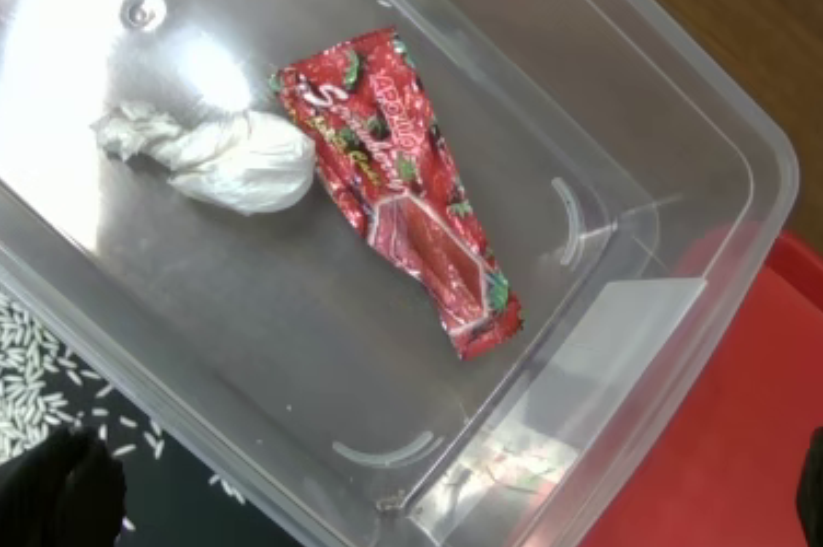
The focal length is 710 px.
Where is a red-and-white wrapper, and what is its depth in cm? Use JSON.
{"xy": [406, 178], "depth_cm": 28.4}
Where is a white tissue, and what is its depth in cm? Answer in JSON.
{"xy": [209, 158], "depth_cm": 24.7}
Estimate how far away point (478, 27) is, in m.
0.307
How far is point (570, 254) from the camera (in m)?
0.311
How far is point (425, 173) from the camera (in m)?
0.285
